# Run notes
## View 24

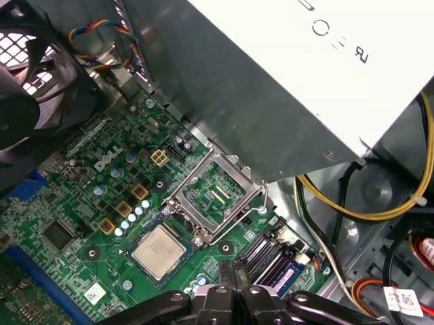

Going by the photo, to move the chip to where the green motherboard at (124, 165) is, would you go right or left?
Right.
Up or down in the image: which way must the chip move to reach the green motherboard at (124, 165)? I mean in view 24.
Up.
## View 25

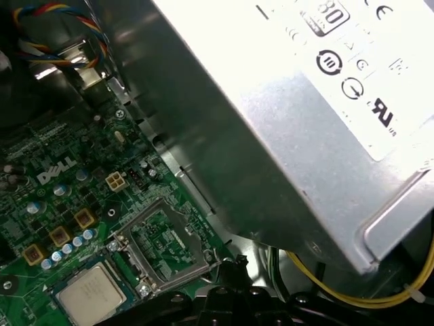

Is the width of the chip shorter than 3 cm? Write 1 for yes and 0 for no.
1
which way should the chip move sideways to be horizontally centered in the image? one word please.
Right.
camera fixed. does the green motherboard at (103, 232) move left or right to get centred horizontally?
Right.
